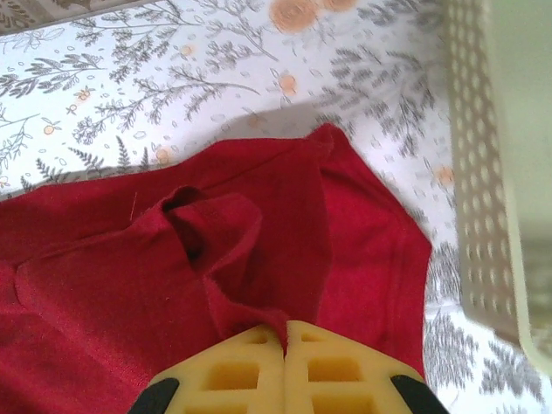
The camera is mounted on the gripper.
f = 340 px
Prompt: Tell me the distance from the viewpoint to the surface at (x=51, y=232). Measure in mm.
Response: Its depth is about 251 millimeters.

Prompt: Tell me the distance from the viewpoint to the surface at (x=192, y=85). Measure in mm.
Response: Its depth is about 286 millimeters.

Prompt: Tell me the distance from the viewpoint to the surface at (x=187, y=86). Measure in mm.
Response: Its depth is about 286 millimeters.

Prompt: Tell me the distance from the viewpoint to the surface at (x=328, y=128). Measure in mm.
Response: Its depth is about 258 millimeters.

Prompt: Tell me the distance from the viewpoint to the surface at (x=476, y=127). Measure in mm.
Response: Its depth is about 205 millimeters.

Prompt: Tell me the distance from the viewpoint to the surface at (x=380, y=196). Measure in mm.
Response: Its depth is about 244 millimeters.

